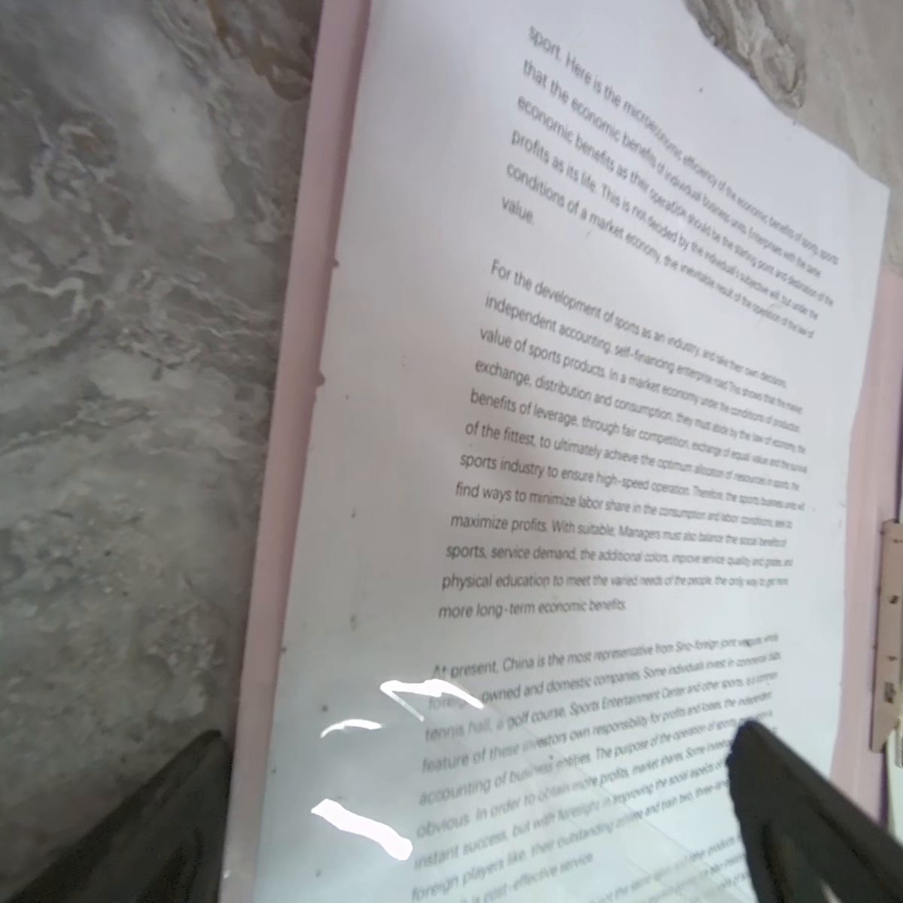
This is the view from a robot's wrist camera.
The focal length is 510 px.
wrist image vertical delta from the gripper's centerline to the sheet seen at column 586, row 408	up: 1.6 inches
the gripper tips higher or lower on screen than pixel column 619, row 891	higher
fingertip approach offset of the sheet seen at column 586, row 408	2.5 inches
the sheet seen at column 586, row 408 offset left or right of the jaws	right: 1.2 inches
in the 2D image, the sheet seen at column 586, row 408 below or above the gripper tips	above
